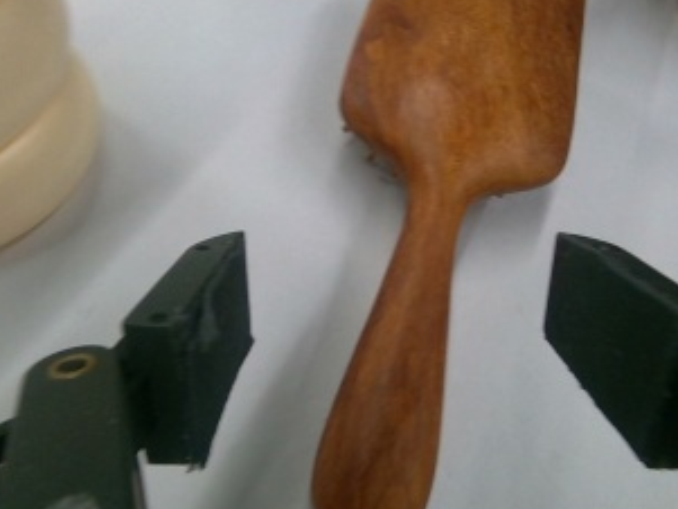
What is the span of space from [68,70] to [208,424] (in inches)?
4.71

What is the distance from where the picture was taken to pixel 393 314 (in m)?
0.134

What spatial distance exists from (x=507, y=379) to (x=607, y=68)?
0.184 meters

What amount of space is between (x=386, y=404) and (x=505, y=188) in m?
0.084

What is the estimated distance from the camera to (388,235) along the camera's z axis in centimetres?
17.7

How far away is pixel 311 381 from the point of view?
5.78 inches

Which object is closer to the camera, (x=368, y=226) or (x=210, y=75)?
(x=368, y=226)

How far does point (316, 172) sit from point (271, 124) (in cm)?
2.9

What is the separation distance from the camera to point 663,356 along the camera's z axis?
0.071 meters

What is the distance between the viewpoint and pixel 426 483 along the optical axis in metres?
0.126

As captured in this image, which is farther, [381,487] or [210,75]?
[210,75]

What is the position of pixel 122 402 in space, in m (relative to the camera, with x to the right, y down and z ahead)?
(-0.027, 0.019, 0.062)

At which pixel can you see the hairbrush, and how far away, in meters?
(456, 91), 0.165 meters

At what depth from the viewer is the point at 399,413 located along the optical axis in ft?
0.411

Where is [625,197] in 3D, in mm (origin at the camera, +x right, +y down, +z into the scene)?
(121, -24, 203)

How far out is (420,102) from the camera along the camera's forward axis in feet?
0.535

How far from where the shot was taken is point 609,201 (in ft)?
0.660

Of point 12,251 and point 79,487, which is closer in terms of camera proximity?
point 79,487
